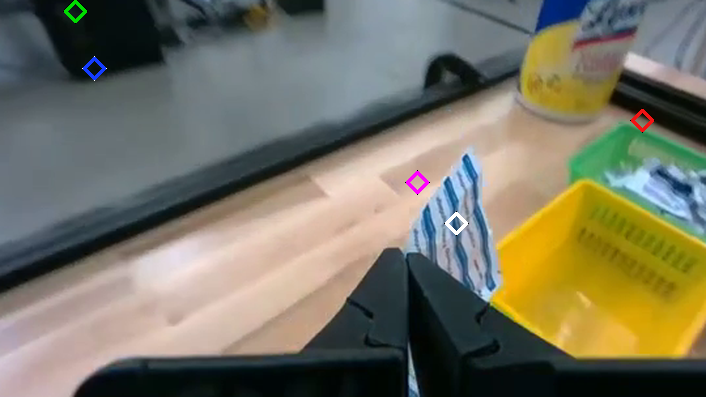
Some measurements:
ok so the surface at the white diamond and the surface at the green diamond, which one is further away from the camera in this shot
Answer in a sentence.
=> The more distant is the surface at the green diamond.
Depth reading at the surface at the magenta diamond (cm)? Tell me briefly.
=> Somewhere near 41 centimeters.
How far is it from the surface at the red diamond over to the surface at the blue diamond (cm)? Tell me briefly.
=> Looks like 246 centimeters.
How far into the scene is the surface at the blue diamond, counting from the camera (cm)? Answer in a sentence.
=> The camera is 221 centimeters from the surface at the blue diamond.
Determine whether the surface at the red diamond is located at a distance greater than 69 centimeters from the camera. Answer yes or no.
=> no
